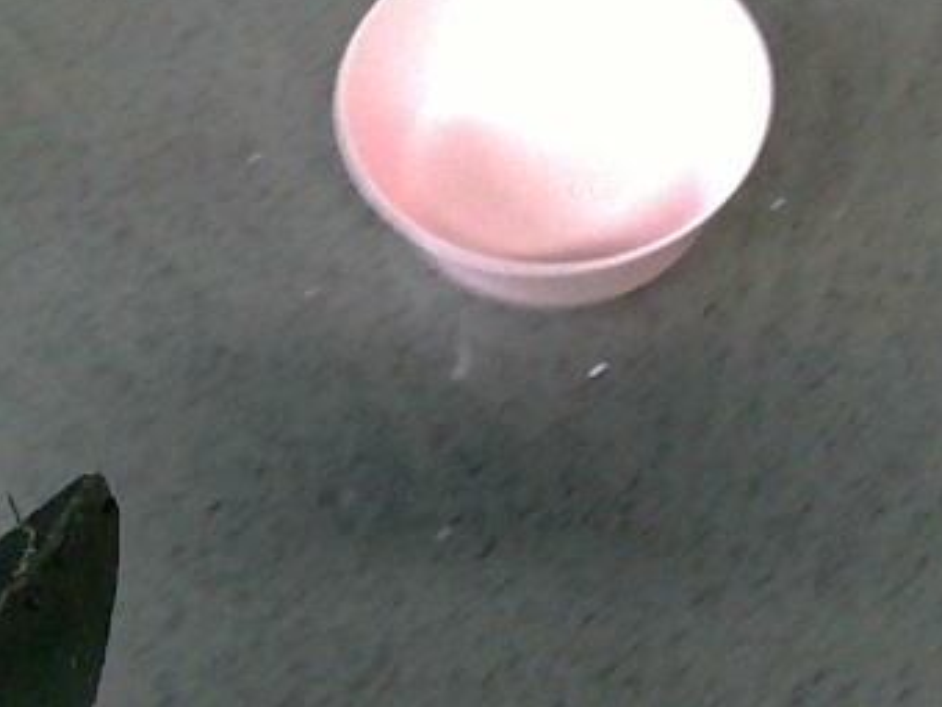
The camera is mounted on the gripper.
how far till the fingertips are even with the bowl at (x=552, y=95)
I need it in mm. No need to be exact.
247 millimeters in the pointing direction.
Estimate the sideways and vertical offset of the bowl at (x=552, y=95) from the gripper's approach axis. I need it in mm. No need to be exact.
Go 13 millimeters right and 58 millimeters down.
